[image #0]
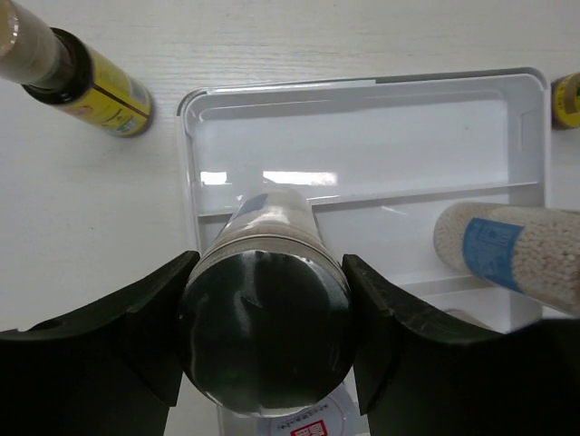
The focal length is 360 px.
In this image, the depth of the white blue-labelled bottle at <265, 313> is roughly 103 mm.
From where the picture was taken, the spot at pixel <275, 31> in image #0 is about 279 mm away.
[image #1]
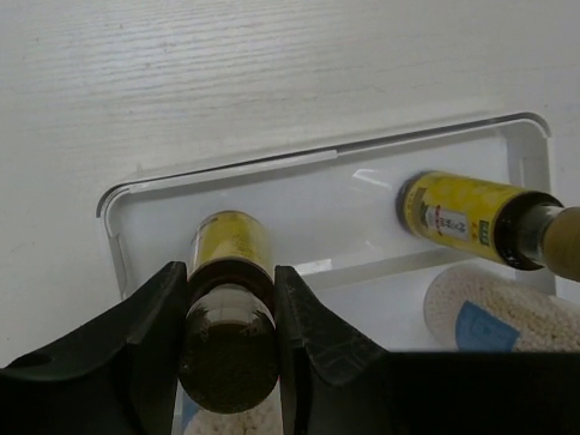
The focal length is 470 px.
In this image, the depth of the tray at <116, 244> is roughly 268 mm.
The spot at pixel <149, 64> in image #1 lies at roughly 284 mm from the camera.
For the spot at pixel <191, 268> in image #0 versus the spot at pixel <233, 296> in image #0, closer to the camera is the spot at pixel <233, 296> in image #0.
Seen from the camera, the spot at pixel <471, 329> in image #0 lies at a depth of 73 mm.
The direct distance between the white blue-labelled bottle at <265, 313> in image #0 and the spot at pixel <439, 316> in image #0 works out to 47 mm.
